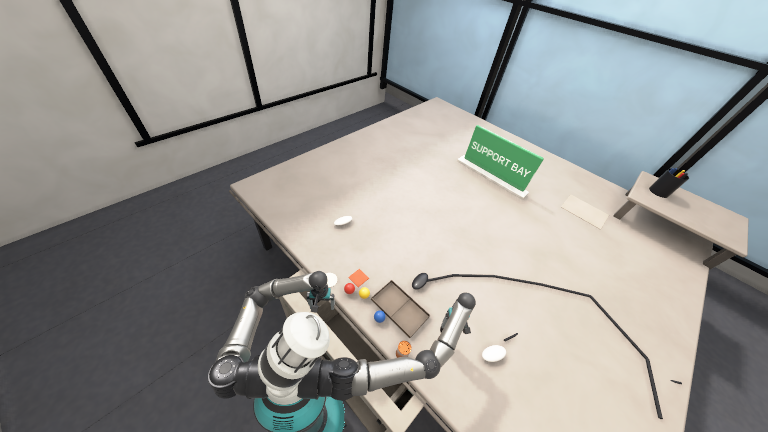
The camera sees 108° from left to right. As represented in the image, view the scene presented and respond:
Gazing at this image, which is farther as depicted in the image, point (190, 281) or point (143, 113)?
point (143, 113)

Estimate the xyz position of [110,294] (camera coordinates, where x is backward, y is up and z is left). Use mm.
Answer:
(-2138, -591, 2059)

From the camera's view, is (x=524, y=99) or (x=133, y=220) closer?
(x=133, y=220)

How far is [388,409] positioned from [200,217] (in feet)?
8.027

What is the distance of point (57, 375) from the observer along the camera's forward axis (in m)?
1.770

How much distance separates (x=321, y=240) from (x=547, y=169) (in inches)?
81.27

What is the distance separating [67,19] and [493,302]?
328.6 centimetres

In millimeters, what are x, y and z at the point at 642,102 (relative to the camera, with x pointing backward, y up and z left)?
(-2372, 949, -2160)

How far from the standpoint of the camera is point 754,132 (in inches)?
80.14

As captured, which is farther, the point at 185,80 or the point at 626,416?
the point at 185,80

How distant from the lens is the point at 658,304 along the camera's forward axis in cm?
167.8

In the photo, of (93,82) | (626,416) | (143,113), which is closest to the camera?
(626,416)

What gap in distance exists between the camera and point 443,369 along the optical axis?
1.323 meters

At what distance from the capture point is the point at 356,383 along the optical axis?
2.898ft

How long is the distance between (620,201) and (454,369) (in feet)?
6.718

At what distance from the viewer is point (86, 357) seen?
185.0 cm

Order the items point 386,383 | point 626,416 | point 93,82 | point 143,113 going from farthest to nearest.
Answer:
point 143,113, point 93,82, point 626,416, point 386,383

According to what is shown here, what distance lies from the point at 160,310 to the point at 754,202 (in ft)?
15.062

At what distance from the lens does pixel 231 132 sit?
10.318 ft

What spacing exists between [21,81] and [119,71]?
0.534 metres

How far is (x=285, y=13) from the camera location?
2.848 m

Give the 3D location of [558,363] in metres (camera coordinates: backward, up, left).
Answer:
(-1.392, -0.723, -0.856)

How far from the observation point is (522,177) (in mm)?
2152
